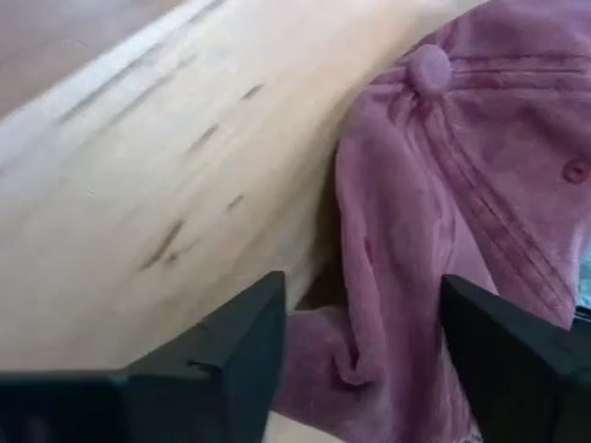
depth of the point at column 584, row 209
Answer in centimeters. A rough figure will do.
10 cm

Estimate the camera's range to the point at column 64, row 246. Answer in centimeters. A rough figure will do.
9 cm

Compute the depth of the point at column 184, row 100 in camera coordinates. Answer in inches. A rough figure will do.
4 in

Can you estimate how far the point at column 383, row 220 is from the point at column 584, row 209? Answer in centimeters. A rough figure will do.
6 cm

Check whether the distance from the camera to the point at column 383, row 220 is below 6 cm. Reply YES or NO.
NO

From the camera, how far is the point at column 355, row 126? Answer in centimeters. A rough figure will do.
11 cm

